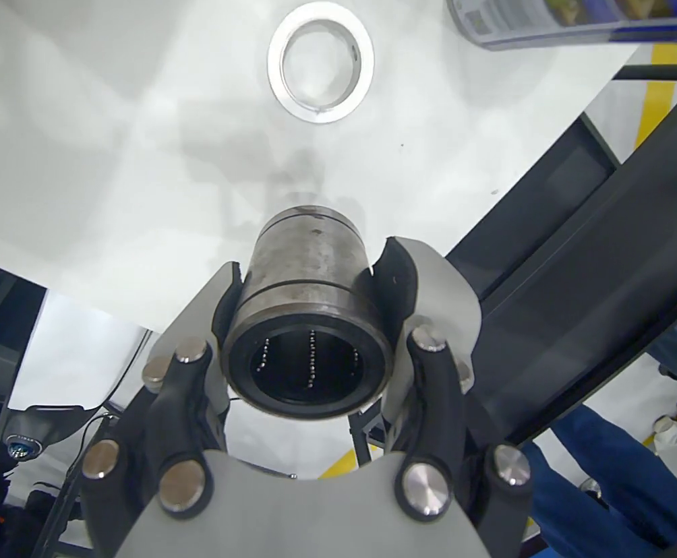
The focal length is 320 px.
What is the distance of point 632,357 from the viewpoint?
622mm

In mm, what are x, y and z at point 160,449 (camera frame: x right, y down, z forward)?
(-38, 36, 65)

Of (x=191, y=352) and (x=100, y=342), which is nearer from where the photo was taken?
(x=191, y=352)

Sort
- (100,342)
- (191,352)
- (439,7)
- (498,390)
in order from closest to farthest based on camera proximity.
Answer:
(191,352) → (439,7) → (100,342) → (498,390)

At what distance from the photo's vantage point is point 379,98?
156mm

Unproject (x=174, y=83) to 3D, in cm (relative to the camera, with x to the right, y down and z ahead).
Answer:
(-7.7, -9.1, 13.8)

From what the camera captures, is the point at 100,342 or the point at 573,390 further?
the point at 573,390

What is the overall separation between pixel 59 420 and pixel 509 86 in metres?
0.83

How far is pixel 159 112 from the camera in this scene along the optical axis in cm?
14.3

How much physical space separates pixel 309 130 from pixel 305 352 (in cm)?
11.1

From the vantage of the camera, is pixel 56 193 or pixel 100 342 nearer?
pixel 56 193

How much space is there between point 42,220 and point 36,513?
182.9cm

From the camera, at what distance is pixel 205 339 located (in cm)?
8.9

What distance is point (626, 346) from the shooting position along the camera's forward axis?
24.96 inches

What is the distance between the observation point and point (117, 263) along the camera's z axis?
18.3 cm

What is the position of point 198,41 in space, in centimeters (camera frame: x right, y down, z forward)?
(-6.2, -10.6, 13.0)

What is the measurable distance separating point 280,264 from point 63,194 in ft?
0.47

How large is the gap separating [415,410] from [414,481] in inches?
0.75

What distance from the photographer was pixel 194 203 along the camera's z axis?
0.17 m

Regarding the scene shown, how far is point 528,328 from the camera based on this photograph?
55.8 centimetres

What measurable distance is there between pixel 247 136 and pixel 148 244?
8.7 cm

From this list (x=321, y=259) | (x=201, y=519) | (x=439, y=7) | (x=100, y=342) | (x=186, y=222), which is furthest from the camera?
(x=100, y=342)

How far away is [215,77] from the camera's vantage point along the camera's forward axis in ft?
0.46
